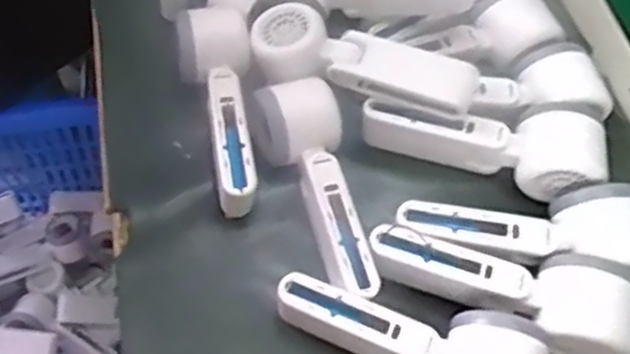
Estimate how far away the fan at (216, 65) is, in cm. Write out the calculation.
Endpoints: (212, 7), (228, 218)
Physical size ≈ 15.8 cm
Size in pixels = √((228 − 212)² + (218 − 7)²) = 212 px
Focal length ≈ 740 px
Depth = focal length × physical size ÷ size in pixels = 740 × 15.8 ÷ 212 = 55.2 cm
